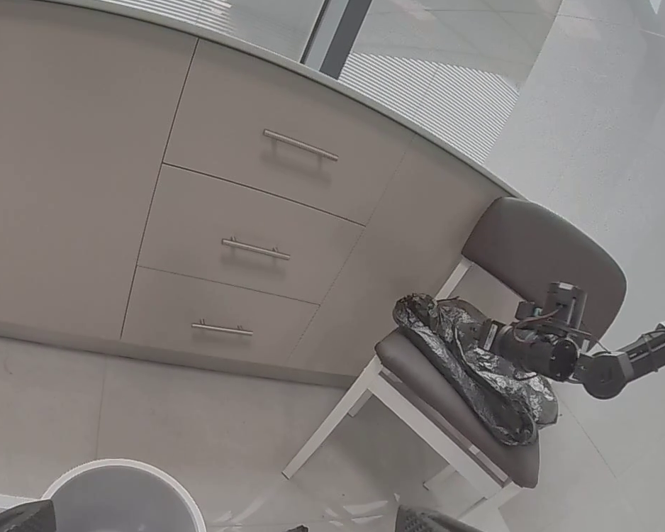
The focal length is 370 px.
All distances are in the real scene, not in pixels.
dist pixel 22,359 to pixel 406,233	0.98 metres
closest between pixel 425,171 and pixel 415,58	pixel 425,171
pixel 147,130 depth value	0.56 metres
pixel 22,359 depth estimate	0.65 metres
pixel 447,419 depth	0.60 metres
pixel 406,233 camera distance	0.88 metres
pixel 461,98 observed depth	1.34 metres
